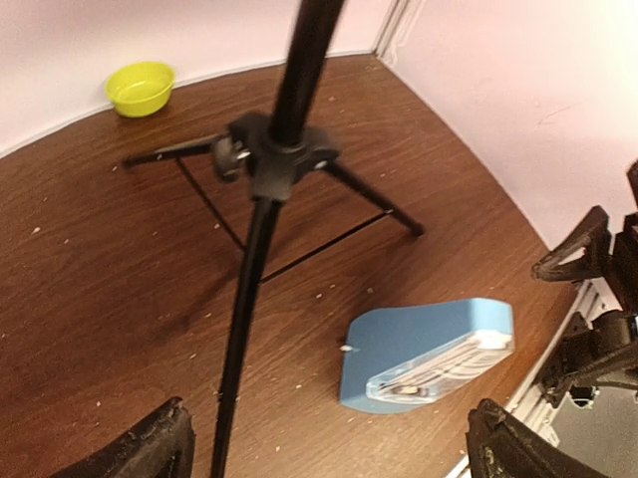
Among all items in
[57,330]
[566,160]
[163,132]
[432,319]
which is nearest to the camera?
[432,319]

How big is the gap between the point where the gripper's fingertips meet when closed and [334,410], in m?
0.274

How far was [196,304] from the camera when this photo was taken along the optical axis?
0.350 meters

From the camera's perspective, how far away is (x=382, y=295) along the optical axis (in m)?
0.419

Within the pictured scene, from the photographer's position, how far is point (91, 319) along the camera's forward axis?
304 mm

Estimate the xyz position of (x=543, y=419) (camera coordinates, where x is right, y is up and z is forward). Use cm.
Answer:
(32.7, -25.9, 39.0)

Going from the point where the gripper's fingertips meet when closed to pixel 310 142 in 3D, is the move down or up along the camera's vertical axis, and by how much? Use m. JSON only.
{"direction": "up", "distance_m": 0.113}

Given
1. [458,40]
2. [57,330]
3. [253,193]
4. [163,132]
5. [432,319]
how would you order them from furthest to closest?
[458,40]
[163,132]
[57,330]
[432,319]
[253,193]

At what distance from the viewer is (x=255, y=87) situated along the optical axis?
0.540m

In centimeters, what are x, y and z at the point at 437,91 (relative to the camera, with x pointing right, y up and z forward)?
(25.4, 36.8, 69.5)

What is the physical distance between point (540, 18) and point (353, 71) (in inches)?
15.82

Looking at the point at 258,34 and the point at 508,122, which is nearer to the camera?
the point at 258,34

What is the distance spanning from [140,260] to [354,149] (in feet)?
1.179

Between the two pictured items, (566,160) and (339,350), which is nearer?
(339,350)

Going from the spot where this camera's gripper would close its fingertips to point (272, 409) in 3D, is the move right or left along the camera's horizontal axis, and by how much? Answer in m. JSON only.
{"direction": "left", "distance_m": 0.059}

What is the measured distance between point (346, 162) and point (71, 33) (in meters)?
0.473

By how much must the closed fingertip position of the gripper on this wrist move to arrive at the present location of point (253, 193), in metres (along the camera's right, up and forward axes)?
(-0.040, 0.082, 0.077)

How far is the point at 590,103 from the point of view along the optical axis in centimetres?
43.3

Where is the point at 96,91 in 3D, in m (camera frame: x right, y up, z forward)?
(-0.378, 0.258, 0.416)

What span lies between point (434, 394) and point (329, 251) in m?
0.220

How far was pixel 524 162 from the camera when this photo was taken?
597 millimetres

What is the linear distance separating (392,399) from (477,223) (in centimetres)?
35.6

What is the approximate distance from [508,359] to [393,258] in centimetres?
23.3

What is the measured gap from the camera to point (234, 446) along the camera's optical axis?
29.3cm

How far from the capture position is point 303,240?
0.423m

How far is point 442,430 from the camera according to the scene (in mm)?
354

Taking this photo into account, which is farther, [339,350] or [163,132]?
[163,132]
